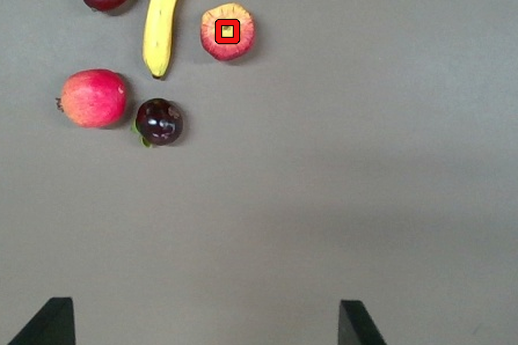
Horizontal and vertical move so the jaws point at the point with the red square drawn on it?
Right by 0.002 m, up by 0.173 m

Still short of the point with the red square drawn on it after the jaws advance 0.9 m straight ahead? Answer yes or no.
No

